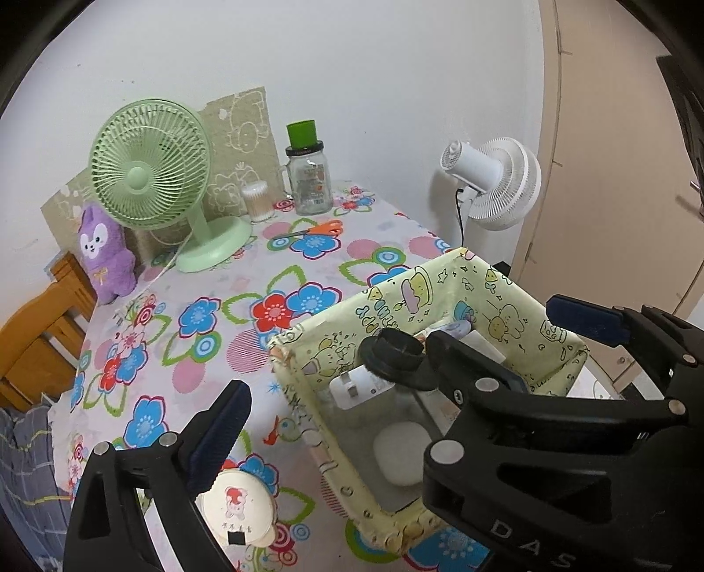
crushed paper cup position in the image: can't see any crushed paper cup
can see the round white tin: yes
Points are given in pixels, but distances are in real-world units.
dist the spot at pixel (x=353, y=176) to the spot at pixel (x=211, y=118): 38.4cm
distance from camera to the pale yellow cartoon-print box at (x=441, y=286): 24.1cm
